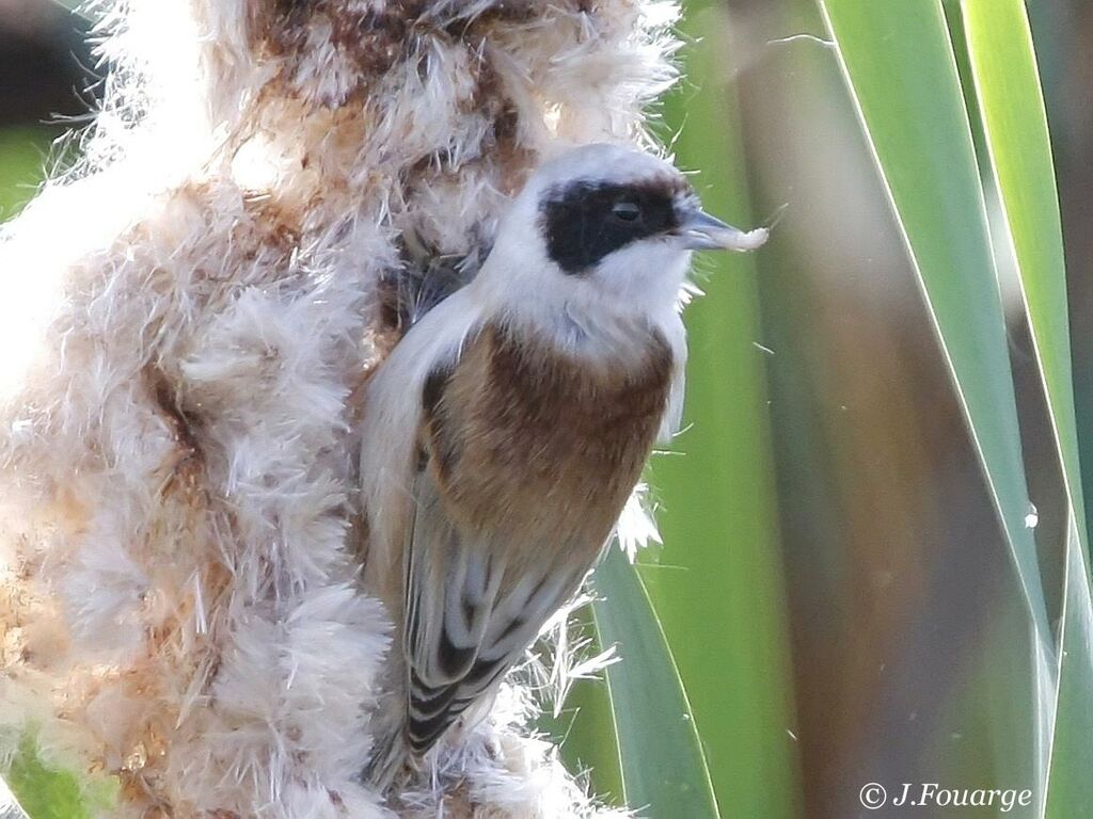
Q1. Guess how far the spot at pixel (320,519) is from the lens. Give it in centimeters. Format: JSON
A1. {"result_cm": 24.3}

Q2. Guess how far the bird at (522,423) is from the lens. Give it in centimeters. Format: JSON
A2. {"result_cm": 25.5}

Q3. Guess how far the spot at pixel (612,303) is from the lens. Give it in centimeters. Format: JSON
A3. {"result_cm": 25.9}

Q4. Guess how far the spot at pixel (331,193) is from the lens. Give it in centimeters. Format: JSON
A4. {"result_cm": 24.6}

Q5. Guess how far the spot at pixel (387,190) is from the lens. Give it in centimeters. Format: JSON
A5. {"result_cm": 24.8}

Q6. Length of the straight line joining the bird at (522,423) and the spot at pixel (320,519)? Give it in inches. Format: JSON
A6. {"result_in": 1.3}

